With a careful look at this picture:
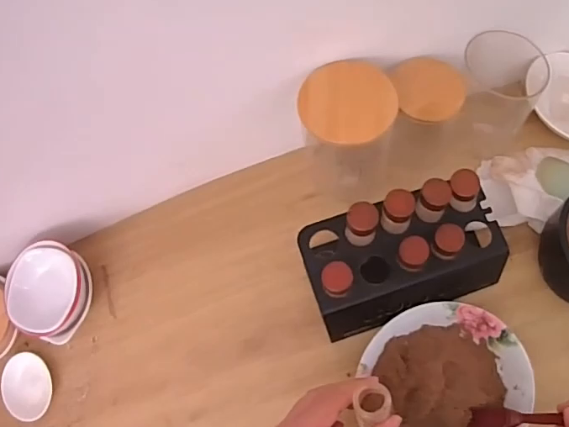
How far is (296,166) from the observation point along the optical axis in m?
0.647

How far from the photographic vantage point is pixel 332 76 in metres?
0.514

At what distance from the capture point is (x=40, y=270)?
1.932 ft

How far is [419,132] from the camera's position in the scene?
1.963ft

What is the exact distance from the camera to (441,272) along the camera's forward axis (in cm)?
52.1

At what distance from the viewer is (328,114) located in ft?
1.644

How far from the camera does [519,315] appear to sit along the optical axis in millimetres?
554

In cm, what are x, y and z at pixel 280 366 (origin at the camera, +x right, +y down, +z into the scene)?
(-0.7, 17.3, 57.0)

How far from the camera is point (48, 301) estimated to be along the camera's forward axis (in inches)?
23.08

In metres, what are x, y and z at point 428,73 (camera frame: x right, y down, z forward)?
(0.153, -0.158, 0.542)

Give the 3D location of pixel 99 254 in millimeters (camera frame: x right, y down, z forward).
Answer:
(-246, 47, 652)

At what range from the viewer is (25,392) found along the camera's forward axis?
0.584 meters
